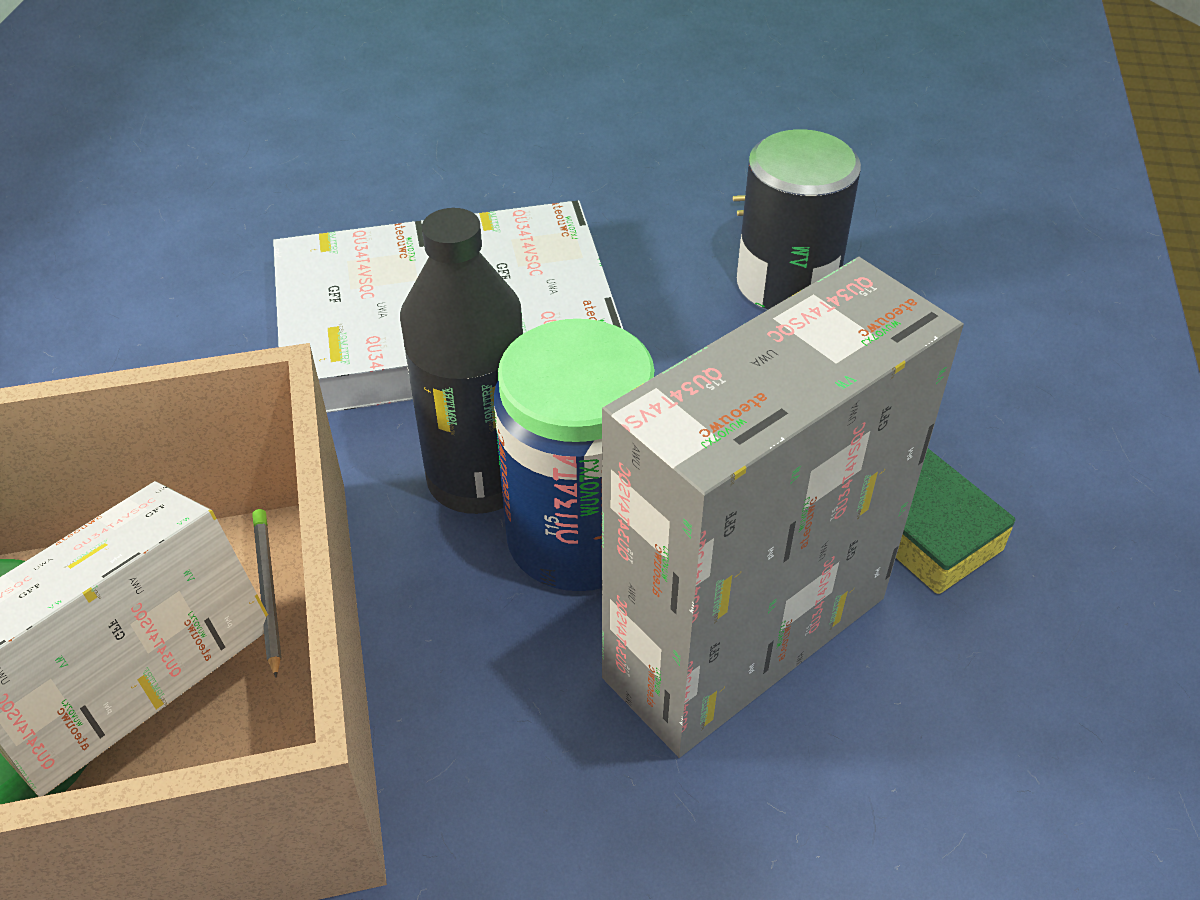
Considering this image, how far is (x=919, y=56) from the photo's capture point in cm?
110.2

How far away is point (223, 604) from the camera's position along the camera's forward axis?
0.60m

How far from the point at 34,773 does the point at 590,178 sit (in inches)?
24.15

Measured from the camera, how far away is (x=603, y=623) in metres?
0.61

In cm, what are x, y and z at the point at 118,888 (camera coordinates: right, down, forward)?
(-20.9, 19.0, 52.1)

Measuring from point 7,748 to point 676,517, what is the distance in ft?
1.05

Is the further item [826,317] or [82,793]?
[826,317]

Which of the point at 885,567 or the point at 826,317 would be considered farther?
the point at 885,567

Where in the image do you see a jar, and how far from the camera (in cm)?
(560, 443), 60.3 cm

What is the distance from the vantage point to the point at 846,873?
57.9cm

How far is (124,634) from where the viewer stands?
1.864ft

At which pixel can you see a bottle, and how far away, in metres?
(458,360), 0.639 metres

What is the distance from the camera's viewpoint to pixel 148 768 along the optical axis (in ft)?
2.02

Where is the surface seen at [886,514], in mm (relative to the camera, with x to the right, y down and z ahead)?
(146, 33, 612)

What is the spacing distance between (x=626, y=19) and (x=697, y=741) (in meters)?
0.77

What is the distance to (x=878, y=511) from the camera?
60.2 centimetres

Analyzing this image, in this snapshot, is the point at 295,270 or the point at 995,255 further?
the point at 995,255

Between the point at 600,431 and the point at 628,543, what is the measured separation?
75mm

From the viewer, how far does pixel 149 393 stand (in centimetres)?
64.5
